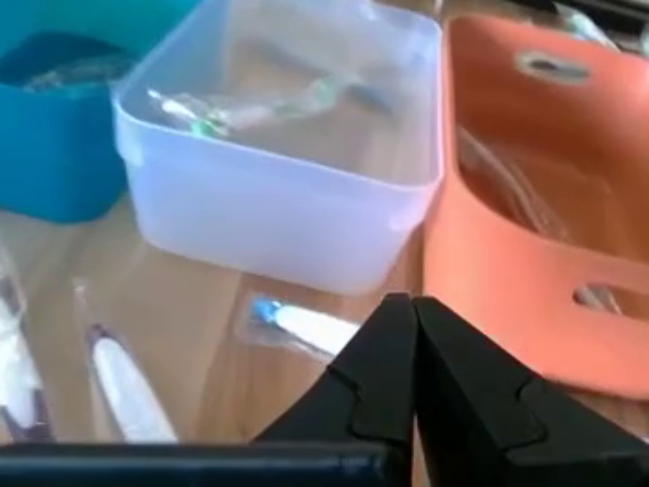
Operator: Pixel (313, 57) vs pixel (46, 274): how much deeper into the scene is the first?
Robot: Just about 13.2 cm.
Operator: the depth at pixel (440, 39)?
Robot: Somewhere near 32.0 cm.
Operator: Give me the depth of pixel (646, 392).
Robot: Roughly 23.7 cm.
